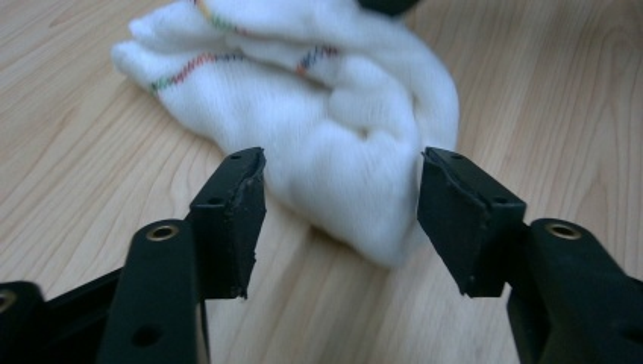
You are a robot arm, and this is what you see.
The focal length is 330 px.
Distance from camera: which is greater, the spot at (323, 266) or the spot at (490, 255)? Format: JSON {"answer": "spot at (323, 266)"}
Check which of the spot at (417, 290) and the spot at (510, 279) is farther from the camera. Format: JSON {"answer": "spot at (417, 290)"}
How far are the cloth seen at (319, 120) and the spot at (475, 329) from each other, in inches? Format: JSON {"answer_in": 3.7}
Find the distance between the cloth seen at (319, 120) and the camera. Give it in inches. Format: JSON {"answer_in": 5.0}
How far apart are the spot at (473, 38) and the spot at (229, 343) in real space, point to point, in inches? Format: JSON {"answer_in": 7.9}
